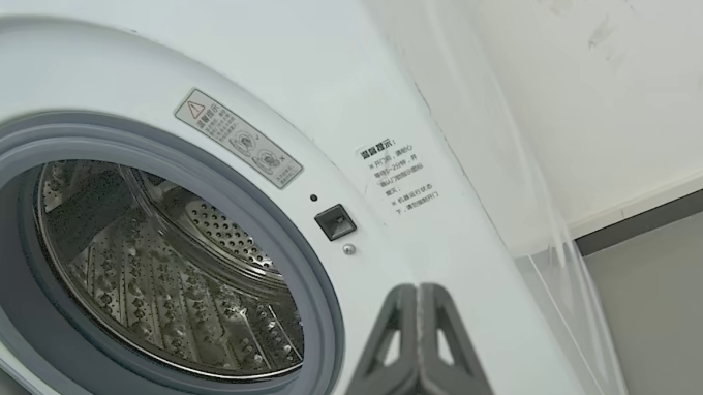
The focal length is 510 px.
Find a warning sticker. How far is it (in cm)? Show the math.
Pixel: (201, 112)
Endpoints: (183, 100), (294, 176)
Apparent span = √((294 - 183)² + (176 - 100)²) = 135 px
True span ≈ 8.2 cm
Distance from the camera = focal length · true span / apparent span = 510 · 8.2 / 135 = 31.0 cm
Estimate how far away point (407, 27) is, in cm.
31.6
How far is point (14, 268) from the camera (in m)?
0.473
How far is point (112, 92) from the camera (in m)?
0.321
